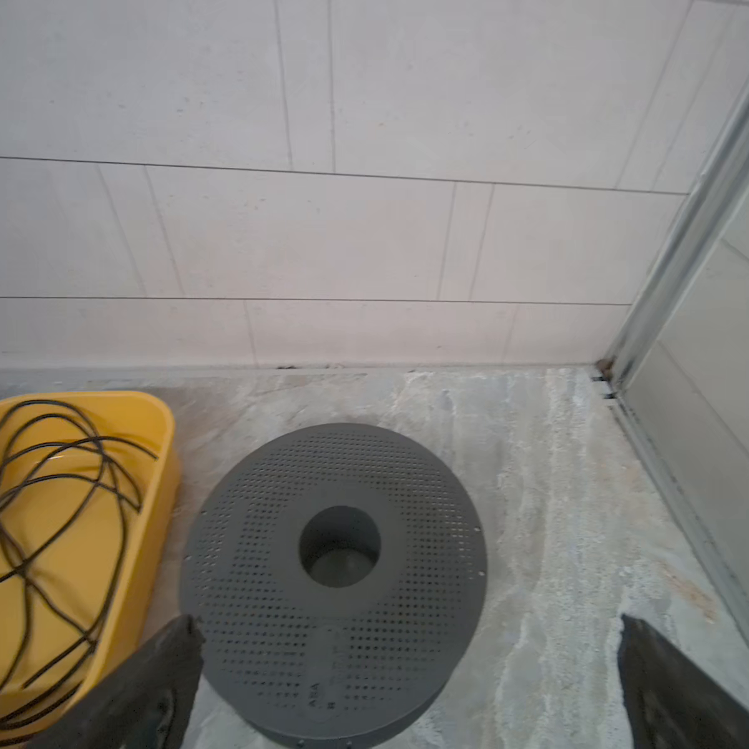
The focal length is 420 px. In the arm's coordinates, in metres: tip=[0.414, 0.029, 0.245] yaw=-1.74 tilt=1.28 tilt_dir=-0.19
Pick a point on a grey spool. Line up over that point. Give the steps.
Grey spool: pixel (353, 534)
Going straight down, the gripper lands: below the image
Error right in the image ~ -0.025 m
Error up in the image ~ 0.144 m
Image right, in the arm's axes = (cos(yaw), sin(yaw)) = (cos(-1.74), sin(-1.74)) = (-0.168, -0.986)
Image up, in the arm's axes = (-sin(yaw), cos(yaw)) = (0.986, -0.168)
Move = error right * image right + error up * image up = -0.025 * (-0.168, -0.986) + 0.144 * (0.986, -0.168) = (0.146, 0.000) m
Target = tip + move = (0.414, 0.029) + (0.146, 0.000) = (0.560, 0.029) m
Length of the move = sqrt(0.146**2 + 0.000**2) = 0.146 m
Lined up before the move (within 0.02 m)? 0.146 >= 0.02, so no
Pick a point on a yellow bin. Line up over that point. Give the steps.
Yellow bin: pixel (70, 570)
Going straight down, the gripper lands: below the image
Error right in the image ~ -0.237 m
Error up in the image ~ 0.121 m
Image right, in the arm's axes = (cos(yaw), sin(yaw)) = (cos(-1.74), sin(-1.74)) = (-0.168, -0.986)
Image up, in the arm's axes = (-sin(yaw), cos(yaw)) = (0.986, -0.168)
Move = error right * image right + error up * image up = -0.237 * (-0.168, -0.986) + 0.121 * (0.986, -0.168) = (0.159, 0.213) m
Target = tip + move = (0.414, 0.029) + (0.159, 0.213) = (0.573, 0.242) m
Length of the move = sqrt(0.159**2 + 0.213**2) = 0.266 m
Lined up before the move (within 0.02 m)? 0.266 >= 0.02, so no
